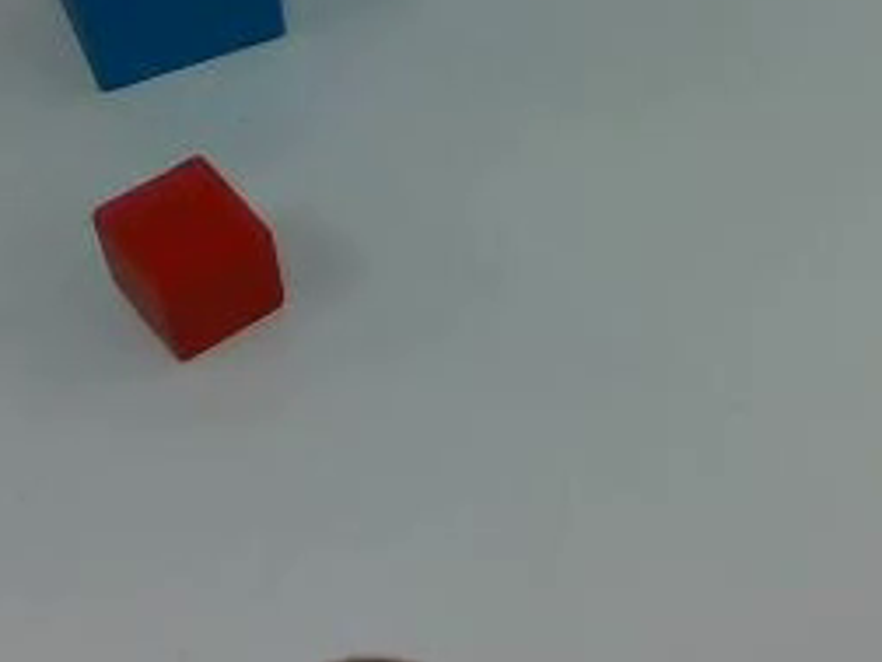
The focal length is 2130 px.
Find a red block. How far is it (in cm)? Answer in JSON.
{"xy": [190, 253], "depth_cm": 46.4}
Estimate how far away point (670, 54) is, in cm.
53.7
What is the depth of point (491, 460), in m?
0.458
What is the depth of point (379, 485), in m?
0.455
